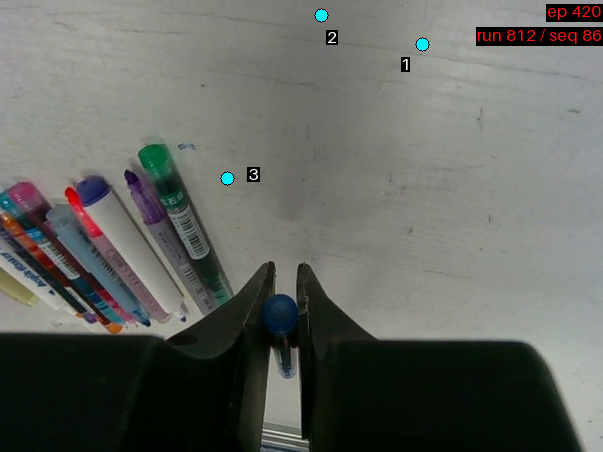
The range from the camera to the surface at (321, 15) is 10cm.
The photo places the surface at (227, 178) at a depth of 15cm.
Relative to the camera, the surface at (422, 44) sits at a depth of 10cm.
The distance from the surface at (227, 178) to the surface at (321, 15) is 7cm.
